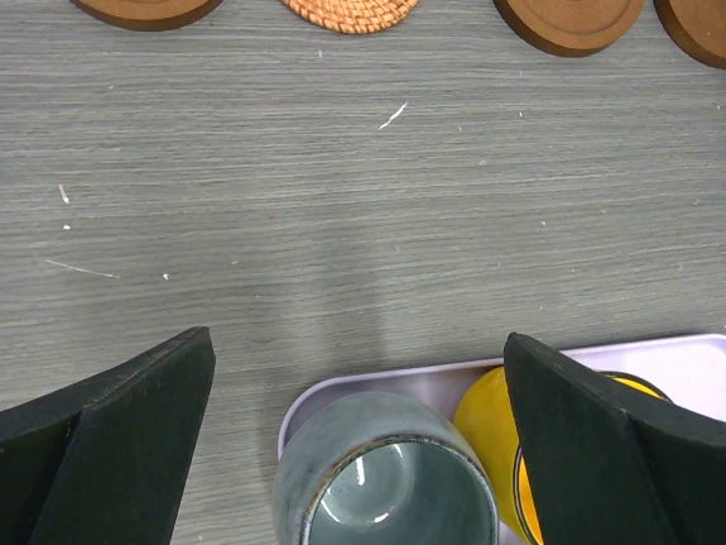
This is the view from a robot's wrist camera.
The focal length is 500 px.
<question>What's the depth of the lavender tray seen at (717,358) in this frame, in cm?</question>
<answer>31.9 cm</answer>
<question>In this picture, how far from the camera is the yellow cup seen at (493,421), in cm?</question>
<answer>23.0 cm</answer>
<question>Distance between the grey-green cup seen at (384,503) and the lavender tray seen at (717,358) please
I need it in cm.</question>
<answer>23.8 cm</answer>
